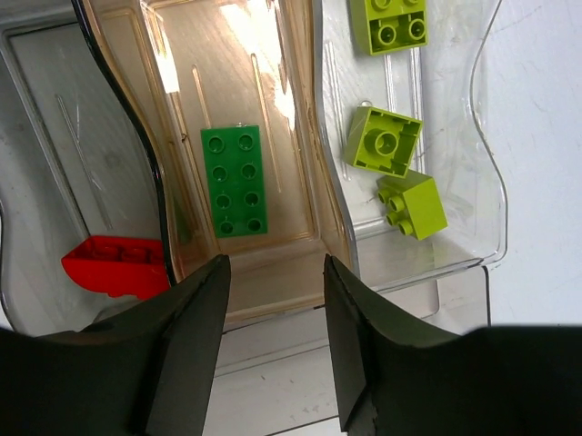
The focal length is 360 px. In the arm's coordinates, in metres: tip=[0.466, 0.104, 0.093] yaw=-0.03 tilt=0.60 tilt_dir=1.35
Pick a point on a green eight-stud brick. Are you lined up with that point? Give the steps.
Green eight-stud brick: pixel (235, 182)
Where the gripper would land, going straight down: (266, 219)
Offset right in the image ≈ -0.017 m
Offset up in the image ≈ 0.023 m
Image right, in the arm's axes = (cos(yaw), sin(yaw)) = (cos(-0.03), sin(-0.03)) = (1.000, -0.030)
Image up, in the arm's axes = (-sin(yaw), cos(yaw)) = (0.030, 1.000)
Move = offset right * image right + offset up * image up = -0.017 * (1.000, -0.030) + 0.023 * (0.030, 1.000) = (-0.016, 0.024) m
New position = tip + move = (0.466, 0.104) + (-0.016, 0.024) = (0.450, 0.128) m
Length of the move = sqrt((-0.016)^2 + 0.024^2) = 0.029 m
Lined up (within 0.02 m)? 0.029 >= 0.02, so no
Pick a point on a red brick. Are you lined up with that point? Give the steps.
Red brick: pixel (113, 264)
Where the gripper would land, going straight down: (266, 219)
Offset right in the image ≈ -0.082 m
Offset up in the image ≈ -0.016 m
Image right, in the arm's axes = (cos(yaw), sin(yaw)) = (cos(-0.03), sin(-0.03)) = (1.000, -0.030)
Image up, in the arm's axes = (-sin(yaw), cos(yaw)) = (0.030, 1.000)
Move = offset right * image right + offset up * image up = -0.082 * (1.000, -0.030) + (-0.016) * (0.030, 1.000) = (-0.082, -0.014) m
New position = tip + move = (0.466, 0.104) + (-0.082, -0.014) = (0.384, 0.090) m
Length of the move = sqrt((-0.082)^2 + (-0.014)^2) = 0.083 m
Lined up (within 0.02 m)? 0.083 >= 0.02, so no
